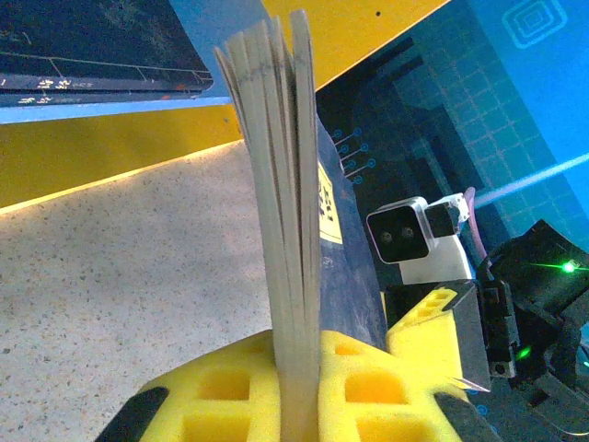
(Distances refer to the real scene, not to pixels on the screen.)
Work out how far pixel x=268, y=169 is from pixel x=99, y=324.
276mm
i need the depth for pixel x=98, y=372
265mm
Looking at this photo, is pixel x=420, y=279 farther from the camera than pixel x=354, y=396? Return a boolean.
True
